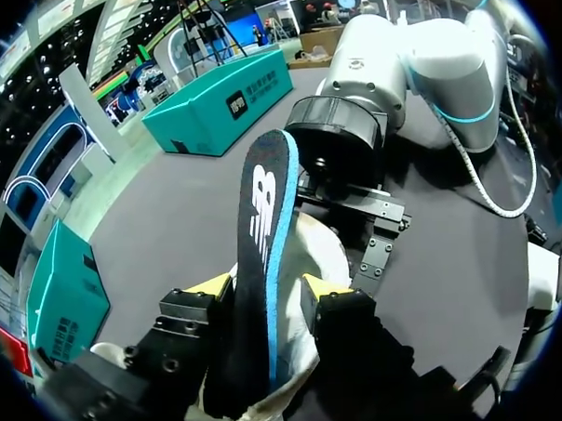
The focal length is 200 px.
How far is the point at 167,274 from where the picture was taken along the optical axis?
0.255 meters

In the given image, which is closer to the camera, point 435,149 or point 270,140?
point 270,140

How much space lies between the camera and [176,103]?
20.00 inches

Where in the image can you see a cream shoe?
(315, 252)

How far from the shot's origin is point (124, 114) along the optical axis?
380.4cm

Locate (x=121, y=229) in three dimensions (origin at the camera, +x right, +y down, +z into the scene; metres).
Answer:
(-0.392, 0.050, 0.367)

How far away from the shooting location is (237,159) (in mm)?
378

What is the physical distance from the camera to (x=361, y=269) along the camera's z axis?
0.138 meters

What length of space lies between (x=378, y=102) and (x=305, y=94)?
0.427 meters

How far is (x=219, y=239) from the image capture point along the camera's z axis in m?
0.271

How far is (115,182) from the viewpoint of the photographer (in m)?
2.611

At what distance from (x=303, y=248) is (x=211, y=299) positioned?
0.068 m

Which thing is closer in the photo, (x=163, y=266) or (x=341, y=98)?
(x=341, y=98)

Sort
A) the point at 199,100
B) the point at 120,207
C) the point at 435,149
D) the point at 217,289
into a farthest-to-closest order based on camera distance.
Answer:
the point at 120,207 > the point at 199,100 > the point at 435,149 > the point at 217,289

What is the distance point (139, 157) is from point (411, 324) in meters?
3.999

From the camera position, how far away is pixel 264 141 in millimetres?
109

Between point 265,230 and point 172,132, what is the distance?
0.457 m

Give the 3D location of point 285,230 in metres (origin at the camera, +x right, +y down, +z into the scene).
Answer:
(0.002, 0.009, 0.087)
